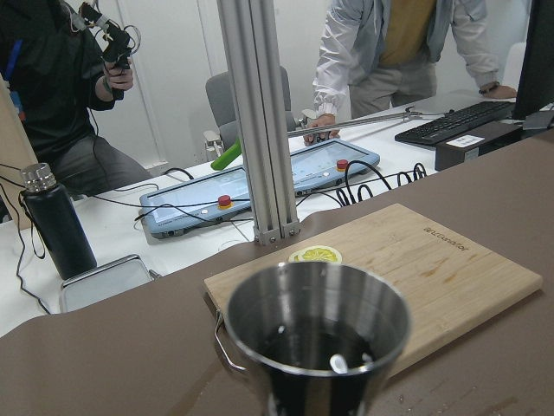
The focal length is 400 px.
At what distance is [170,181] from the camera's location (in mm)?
1172

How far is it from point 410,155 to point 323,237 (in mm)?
634

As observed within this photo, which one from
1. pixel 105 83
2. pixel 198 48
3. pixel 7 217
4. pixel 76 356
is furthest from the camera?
pixel 198 48

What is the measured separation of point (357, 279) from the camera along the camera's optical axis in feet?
0.78

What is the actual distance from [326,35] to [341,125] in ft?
1.32

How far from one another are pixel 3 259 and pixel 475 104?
1460 millimetres

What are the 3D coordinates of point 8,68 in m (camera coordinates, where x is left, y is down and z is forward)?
(0.813, -0.430, 1.208)

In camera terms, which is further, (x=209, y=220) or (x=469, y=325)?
(x=209, y=220)

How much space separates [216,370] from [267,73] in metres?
0.35

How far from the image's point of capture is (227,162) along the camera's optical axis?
109.1 centimetres

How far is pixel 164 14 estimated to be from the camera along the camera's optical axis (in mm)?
2183

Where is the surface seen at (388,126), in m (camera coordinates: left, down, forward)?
(-0.373, -0.284, 1.358)

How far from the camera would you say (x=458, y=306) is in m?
0.43

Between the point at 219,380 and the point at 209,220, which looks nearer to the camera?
the point at 219,380

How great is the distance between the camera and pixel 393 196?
69.7 centimetres

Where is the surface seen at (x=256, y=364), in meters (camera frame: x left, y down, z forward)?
(0.010, 0.073, 0.192)

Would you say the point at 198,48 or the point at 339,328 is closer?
the point at 339,328

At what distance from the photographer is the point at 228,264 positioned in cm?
57.8

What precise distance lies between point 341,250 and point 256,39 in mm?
291

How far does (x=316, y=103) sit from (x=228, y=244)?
790mm

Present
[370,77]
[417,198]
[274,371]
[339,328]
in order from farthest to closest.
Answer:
[370,77]
[417,198]
[339,328]
[274,371]

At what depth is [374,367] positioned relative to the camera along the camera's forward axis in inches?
7.34

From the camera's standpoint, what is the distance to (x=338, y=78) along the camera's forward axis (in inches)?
56.63
